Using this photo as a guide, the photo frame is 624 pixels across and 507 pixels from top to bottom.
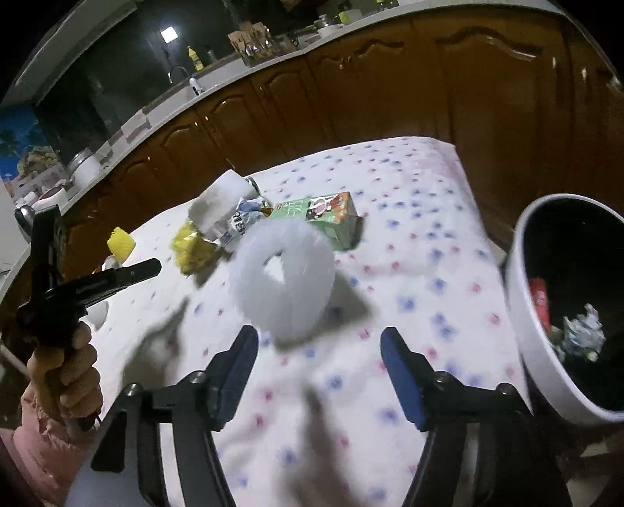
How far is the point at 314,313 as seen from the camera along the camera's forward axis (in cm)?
15.5

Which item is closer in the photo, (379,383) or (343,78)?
(379,383)

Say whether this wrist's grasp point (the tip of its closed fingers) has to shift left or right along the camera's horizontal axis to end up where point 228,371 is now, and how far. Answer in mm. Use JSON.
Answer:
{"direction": "left", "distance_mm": 34}

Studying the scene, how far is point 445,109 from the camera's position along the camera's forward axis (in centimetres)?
53.6

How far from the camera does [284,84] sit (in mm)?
1109

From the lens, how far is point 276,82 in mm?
1087

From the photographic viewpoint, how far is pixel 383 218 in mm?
224

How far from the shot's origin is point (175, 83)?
1.182 metres

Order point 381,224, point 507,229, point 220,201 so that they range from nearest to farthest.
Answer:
point 381,224 < point 220,201 < point 507,229

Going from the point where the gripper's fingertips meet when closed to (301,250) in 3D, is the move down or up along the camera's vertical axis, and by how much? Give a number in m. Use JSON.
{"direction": "up", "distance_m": 0.046}

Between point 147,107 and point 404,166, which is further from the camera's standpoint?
point 147,107

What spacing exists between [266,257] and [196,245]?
0.171 meters

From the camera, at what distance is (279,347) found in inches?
6.82

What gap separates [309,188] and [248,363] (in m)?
0.266

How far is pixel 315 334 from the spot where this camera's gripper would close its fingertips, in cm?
4.3

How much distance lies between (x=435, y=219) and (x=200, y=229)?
0.252 meters

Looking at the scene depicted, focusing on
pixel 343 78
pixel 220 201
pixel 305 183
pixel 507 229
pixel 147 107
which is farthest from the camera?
pixel 147 107

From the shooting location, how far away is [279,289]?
141mm

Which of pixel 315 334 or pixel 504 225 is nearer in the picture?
pixel 315 334

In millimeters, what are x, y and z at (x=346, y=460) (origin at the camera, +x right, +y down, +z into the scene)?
(17, 112, 106)

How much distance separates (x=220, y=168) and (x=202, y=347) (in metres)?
1.388

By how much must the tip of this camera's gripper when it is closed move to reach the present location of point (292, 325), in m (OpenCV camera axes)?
(-0.017, 0.001, 0.022)

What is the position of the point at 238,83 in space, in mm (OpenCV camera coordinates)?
(-451, -1051, 1021)

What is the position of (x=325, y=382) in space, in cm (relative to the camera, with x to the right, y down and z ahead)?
(0.6, 7.5, 14.3)

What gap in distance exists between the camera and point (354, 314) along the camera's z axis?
170 millimetres

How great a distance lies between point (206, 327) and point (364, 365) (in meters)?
0.157

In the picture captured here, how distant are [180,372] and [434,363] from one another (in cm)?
21.5
